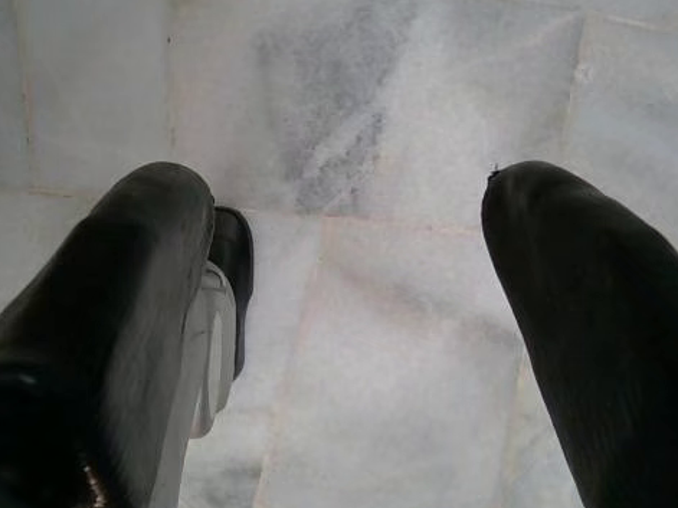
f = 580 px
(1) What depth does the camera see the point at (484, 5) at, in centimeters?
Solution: Its depth is about 61.6 cm.
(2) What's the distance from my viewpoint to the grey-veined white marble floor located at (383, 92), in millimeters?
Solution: Maybe 626 mm.
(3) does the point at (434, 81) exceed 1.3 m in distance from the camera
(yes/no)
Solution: no
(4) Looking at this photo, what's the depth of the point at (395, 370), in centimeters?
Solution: I'd estimate 68.0 cm.
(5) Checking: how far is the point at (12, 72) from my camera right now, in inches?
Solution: Close to 23.3 in.
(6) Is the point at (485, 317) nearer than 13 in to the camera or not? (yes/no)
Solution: no
